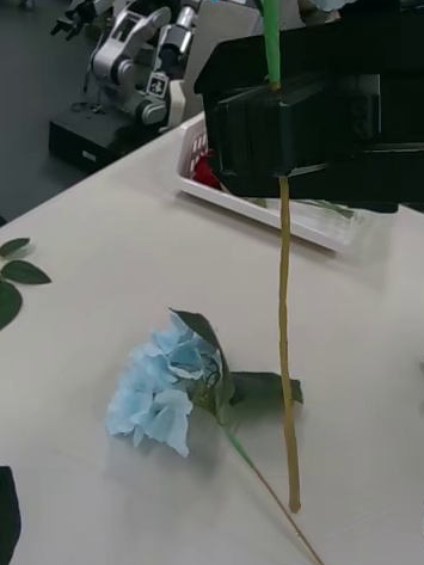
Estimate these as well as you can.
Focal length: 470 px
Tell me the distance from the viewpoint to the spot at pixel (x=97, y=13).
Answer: 217.6 centimeters
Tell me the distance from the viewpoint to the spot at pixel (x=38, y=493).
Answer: 39.0 centimeters
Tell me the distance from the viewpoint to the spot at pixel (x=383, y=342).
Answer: 64.9 centimeters
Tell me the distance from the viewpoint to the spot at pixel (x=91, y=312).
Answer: 56.3 centimeters
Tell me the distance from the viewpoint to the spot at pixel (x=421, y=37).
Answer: 14.4 centimeters
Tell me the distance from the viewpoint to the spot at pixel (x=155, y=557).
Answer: 37.4 centimeters
